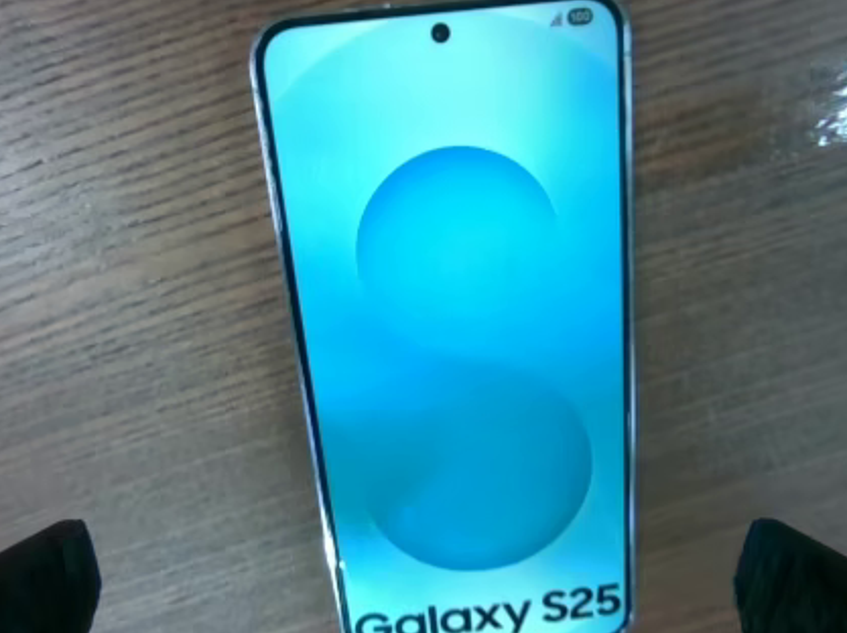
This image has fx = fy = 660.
**Question:** Which direction along each gripper axis, and how far, to get the fingertips on the phone at 445,110? Roughly is fine.
**Answer:** 1cm to the right, 5cm up and 6cm forward, relative to the hand.

